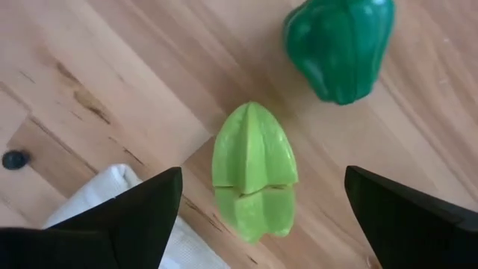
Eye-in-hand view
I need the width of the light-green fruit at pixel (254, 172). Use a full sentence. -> The light-green fruit at pixel (254, 172) is roughly 4.8 cm across.
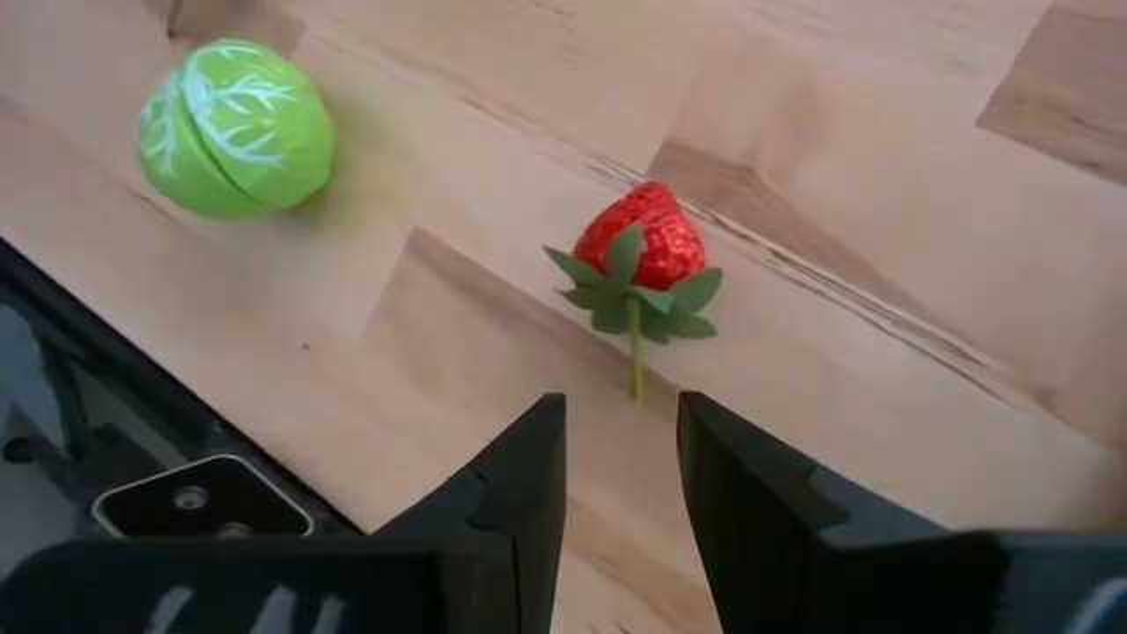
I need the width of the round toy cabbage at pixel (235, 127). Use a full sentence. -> The round toy cabbage at pixel (235, 127) is roughly 4.9 cm across.
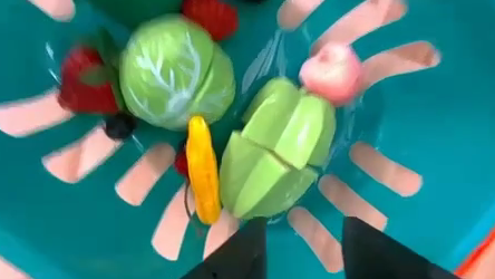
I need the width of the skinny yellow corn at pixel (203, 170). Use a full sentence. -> The skinny yellow corn at pixel (203, 170) is roughly 1.3 cm across.
